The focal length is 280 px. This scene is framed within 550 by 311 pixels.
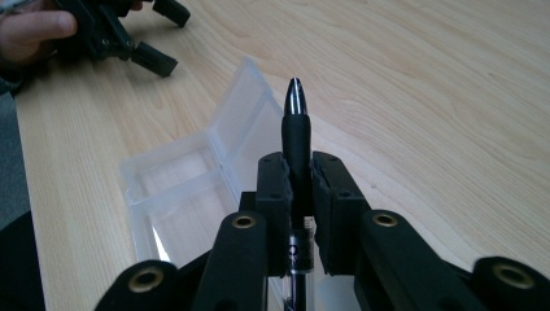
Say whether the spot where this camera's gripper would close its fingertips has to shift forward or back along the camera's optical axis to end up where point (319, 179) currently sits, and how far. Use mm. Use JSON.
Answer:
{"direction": "back", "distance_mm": 24}

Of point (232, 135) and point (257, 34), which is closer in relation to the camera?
point (232, 135)

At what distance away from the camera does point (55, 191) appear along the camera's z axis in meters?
0.229

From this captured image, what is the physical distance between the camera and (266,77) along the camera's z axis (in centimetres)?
29.4

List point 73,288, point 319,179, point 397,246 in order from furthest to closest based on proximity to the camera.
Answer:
point 73,288, point 319,179, point 397,246

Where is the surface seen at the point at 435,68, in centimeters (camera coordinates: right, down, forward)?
(16.5, -9.0, 28.8)

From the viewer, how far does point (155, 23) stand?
0.364 metres

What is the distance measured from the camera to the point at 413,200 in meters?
0.209

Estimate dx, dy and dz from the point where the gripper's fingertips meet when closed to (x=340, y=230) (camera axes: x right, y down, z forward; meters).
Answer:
(0.009, 0.014, -0.035)

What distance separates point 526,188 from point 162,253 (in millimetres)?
269

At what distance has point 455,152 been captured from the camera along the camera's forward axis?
9.05 inches

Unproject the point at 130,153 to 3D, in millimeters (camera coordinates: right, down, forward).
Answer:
(-126, -2, 247)

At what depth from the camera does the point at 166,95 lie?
286mm

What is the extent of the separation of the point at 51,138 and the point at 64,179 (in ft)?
0.182

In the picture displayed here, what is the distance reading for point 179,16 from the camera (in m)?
0.341

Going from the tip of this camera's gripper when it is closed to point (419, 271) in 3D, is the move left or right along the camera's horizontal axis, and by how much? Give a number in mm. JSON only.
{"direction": "right", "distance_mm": 19}

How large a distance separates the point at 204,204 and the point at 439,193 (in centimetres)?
17.7

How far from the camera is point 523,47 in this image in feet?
0.976

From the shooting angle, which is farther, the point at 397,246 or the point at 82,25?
the point at 82,25

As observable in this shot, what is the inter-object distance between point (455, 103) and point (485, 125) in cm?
3.2

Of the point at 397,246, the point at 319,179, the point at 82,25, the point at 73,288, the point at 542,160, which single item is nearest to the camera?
the point at 397,246

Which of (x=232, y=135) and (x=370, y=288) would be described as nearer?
(x=370, y=288)

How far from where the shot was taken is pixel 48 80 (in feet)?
1.014

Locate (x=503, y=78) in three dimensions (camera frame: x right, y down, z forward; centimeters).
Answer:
(22.4, -7.5, 27.4)

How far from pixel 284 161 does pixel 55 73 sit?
1.125ft

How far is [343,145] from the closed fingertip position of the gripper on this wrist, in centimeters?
13.7

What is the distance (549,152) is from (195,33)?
0.372m
